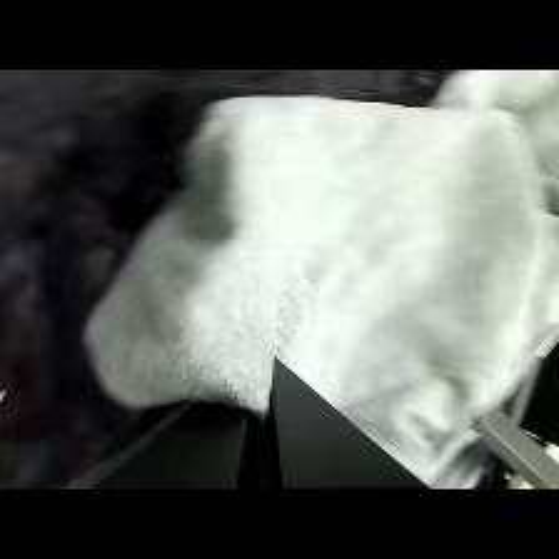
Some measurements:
Input: Please report the distance between the lens and point x=540, y=390. [cm]
Output: ~65.8 centimeters.
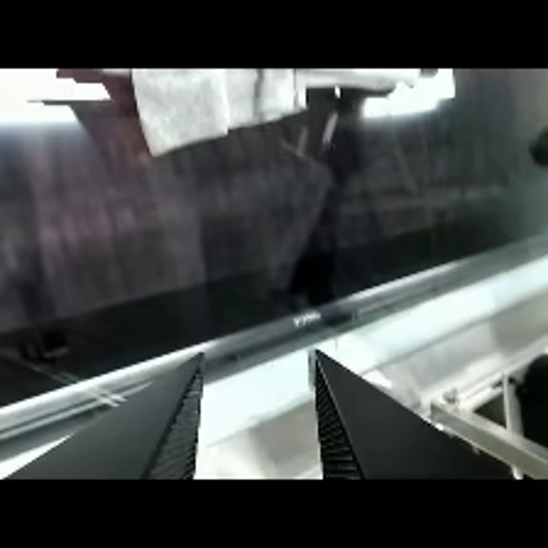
Input: Please report the distance between the lens and point x=245, y=287. [cm]
Output: ~43.5 centimeters.
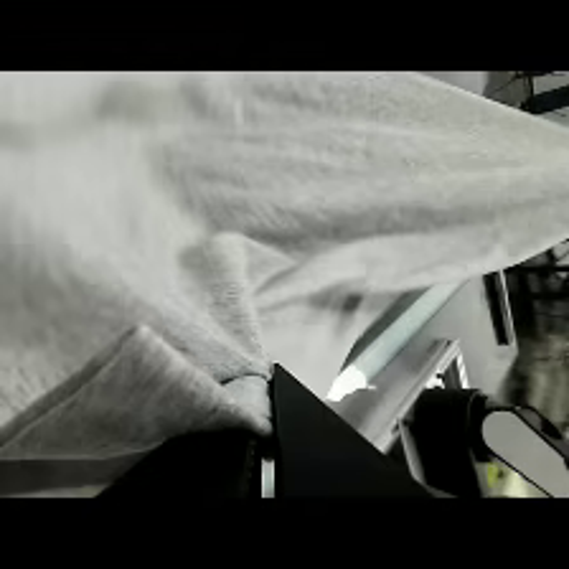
Input: Please report the distance between the lens and point x=351, y=415. [cm]
Output: ~70.2 centimeters.
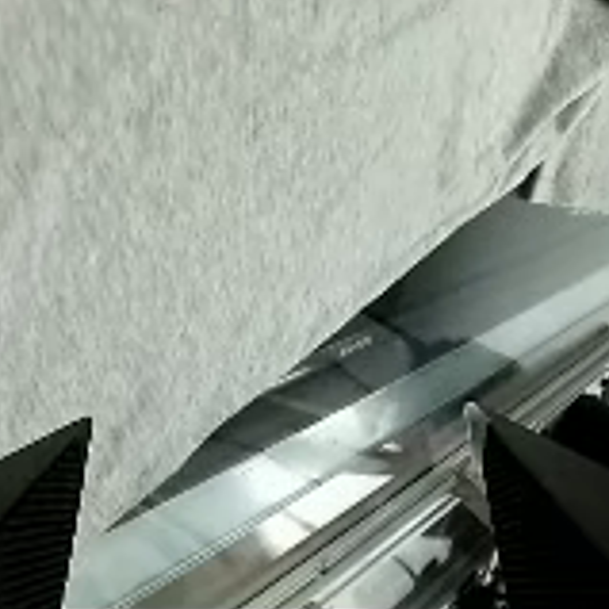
Input: Please report the distance between the lens and point x=155, y=67. [cm]
Output: ~24.7 centimeters.
